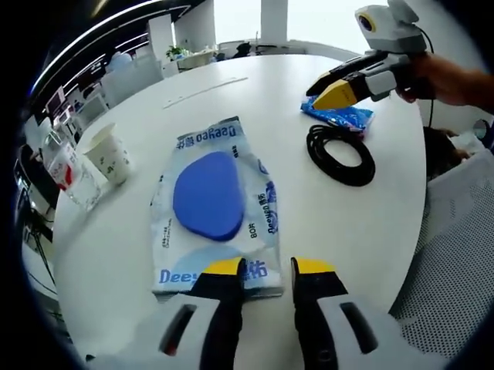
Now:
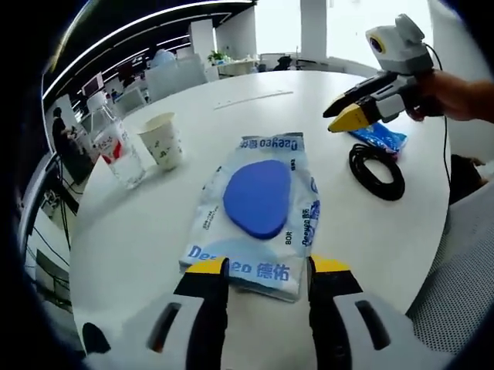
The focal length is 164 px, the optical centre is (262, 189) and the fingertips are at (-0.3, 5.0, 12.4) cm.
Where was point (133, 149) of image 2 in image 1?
[84, 169]
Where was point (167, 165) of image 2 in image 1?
[117, 179]
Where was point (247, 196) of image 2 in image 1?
[197, 198]
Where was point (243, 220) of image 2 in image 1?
[200, 226]
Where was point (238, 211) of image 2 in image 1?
[192, 218]
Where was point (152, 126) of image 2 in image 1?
[95, 142]
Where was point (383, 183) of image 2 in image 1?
[348, 167]
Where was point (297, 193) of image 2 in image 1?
[247, 180]
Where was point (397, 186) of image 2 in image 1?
[366, 168]
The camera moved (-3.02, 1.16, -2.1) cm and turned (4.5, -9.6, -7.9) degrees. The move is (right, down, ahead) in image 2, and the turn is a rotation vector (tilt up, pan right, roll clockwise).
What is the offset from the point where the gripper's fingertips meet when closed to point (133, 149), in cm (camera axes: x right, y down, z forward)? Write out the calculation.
In image 1: (84, 169)
Lens distortion: too large to triangulate
Depth ≈ 20.2 cm
Right of the camera ≈ -21.4 cm
Down from the camera ≈ -6.8 cm
From the fingertips = (right, down, depth) - fingertips = (-21.4, -6.8, 20.2) - (-0.3, 5.0, 12.4) = (-21.1, -11.8, 7.8) cm
Between the fingers? no
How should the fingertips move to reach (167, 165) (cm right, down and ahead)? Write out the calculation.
In image 1: (117, 179)
Lens distortion: too large to triangulate
Depth ≈ 23.2 cm
Right of the camera ≈ -15.5 cm
Down from the camera ≈ -4.0 cm
From the fingertips = (right, down, depth) - fingertips = (-15.5, -4.0, 23.2) - (-0.3, 5.0, 12.4) = (-15.2, -9.0, 10.8) cm
Between the fingers? no
